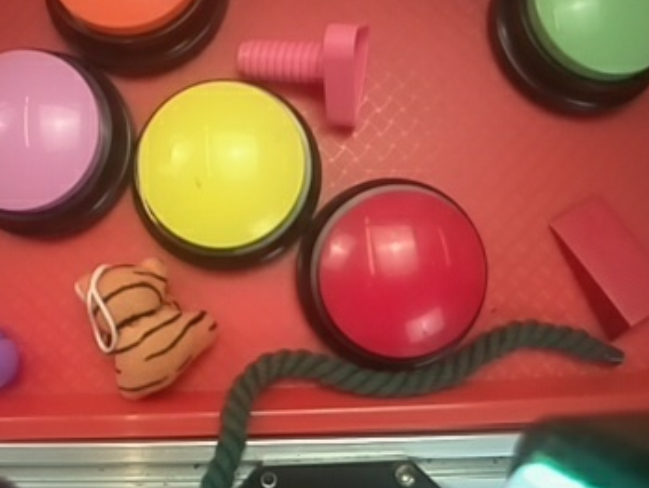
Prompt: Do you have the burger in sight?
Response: no

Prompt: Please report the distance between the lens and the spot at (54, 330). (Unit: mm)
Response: 285

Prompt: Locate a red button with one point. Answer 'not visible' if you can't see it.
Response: (400, 267)

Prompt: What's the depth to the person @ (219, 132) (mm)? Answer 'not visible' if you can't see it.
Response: not visible

